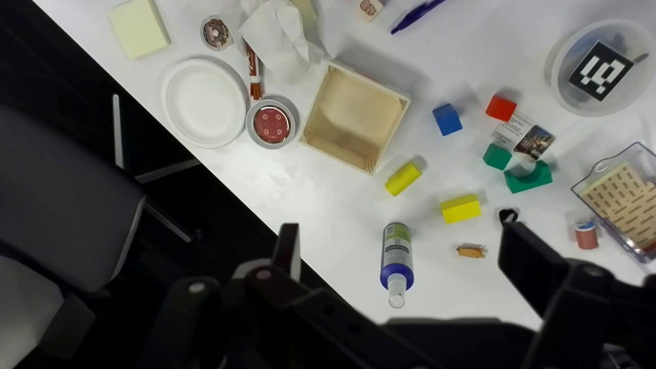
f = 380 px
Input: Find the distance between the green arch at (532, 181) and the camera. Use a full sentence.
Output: The green arch at (532, 181) sits 58.1 centimetres from the camera.
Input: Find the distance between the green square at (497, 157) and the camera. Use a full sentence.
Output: The green square at (497, 157) sits 57.6 centimetres from the camera.
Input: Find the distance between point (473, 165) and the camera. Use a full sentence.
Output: Point (473, 165) sits 61.9 centimetres from the camera.
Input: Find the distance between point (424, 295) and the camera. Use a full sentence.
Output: Point (424, 295) sits 74.0 centimetres from the camera.
